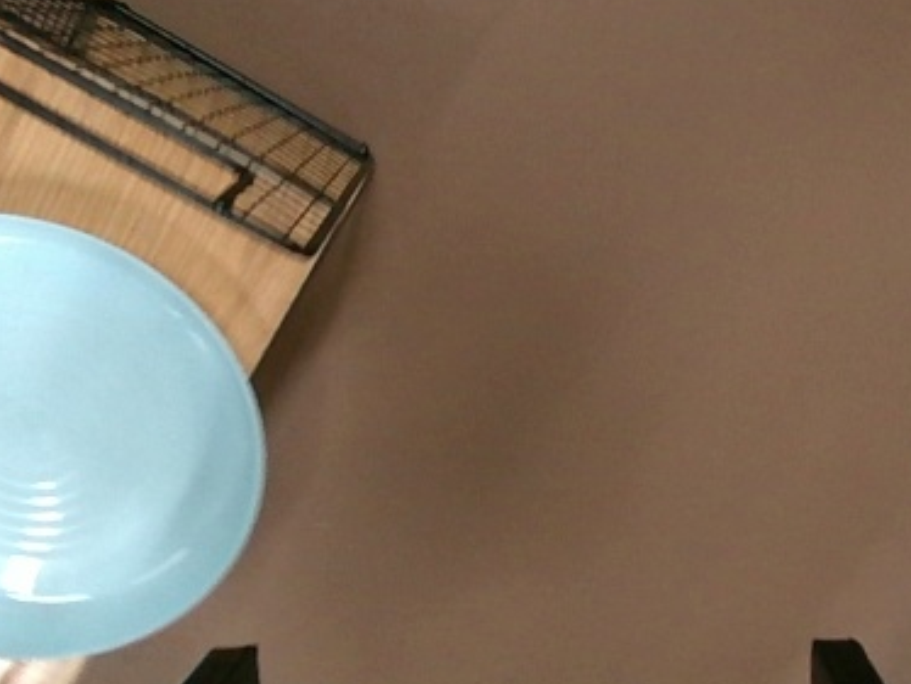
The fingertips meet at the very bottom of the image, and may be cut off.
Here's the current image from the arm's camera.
Query: side-to-side offset of the plate at <20, 434> from fingertips
Round it.
Result: Maybe 8 inches to the left.
Query: How far does the TCP still need to travel forward to reach the level of the plate at <20, 434>? Round it.
Result: Approx. 8 inches.
